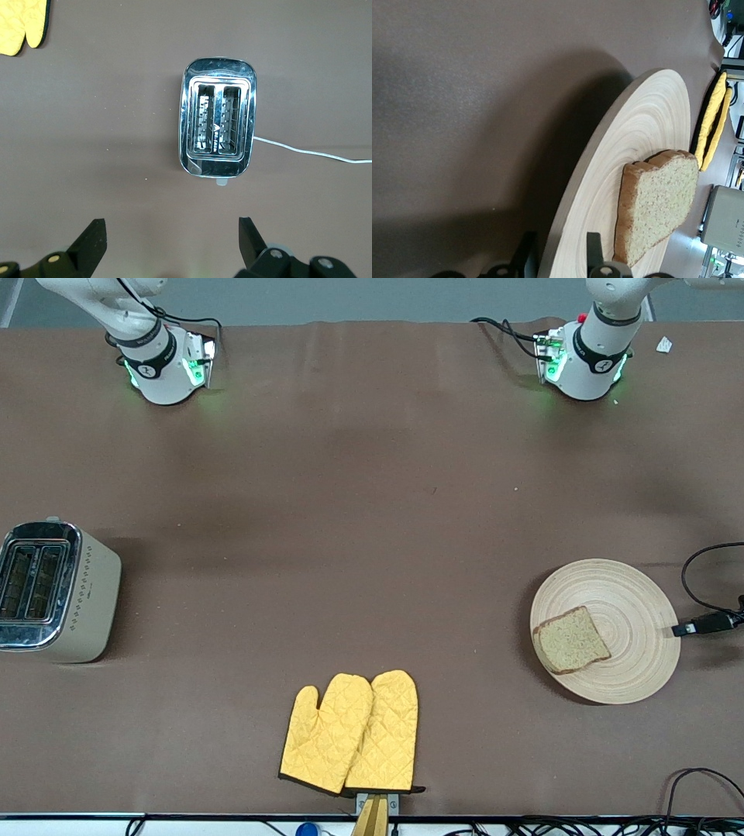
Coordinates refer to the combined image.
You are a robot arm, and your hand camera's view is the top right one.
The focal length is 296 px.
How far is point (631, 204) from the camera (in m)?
0.283
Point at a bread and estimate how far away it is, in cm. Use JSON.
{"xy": [658, 204], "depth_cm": 32.2}
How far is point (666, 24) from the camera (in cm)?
34.6
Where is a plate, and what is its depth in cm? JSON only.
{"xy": [640, 138], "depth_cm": 28.5}
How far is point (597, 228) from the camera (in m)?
0.269
